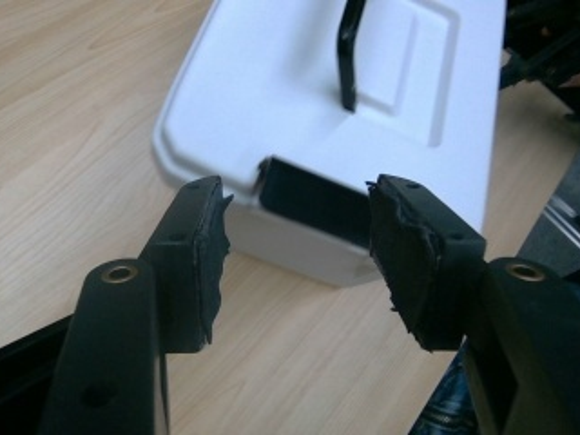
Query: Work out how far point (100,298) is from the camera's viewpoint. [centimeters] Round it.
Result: 7
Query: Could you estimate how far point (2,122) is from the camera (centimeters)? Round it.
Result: 30
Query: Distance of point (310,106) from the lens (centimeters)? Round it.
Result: 21
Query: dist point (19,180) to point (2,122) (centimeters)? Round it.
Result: 5
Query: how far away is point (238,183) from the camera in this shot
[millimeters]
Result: 186
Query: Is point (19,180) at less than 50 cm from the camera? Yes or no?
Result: Yes.
